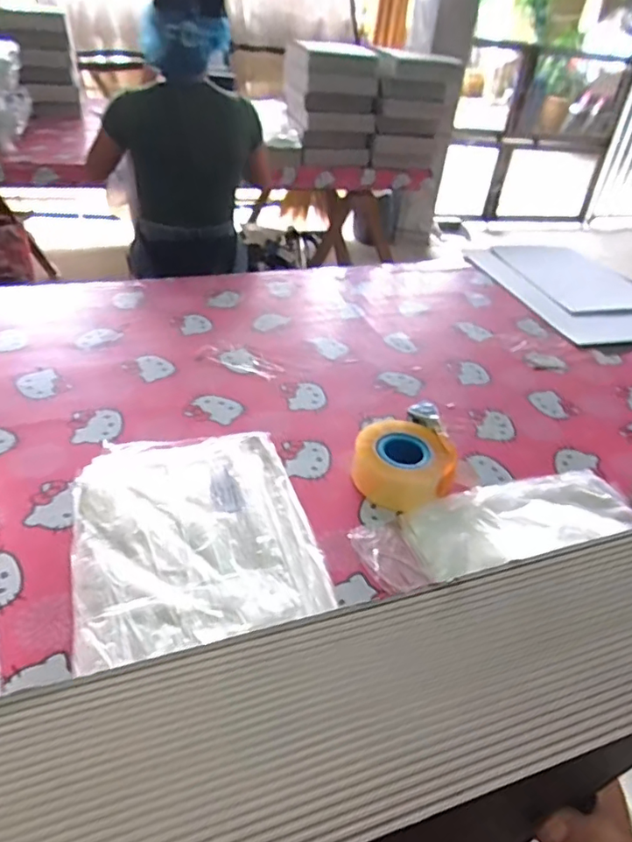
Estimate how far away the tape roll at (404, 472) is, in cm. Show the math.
Endpoints: (351, 466), (457, 466)
True size: about 14.3 cm
Size in the image = 457 - 351 = 106 px
Focal length: about 570 px
Depth = focal length * true size / size in the image = 570 * 14.3 / 106 = 76.9 cm
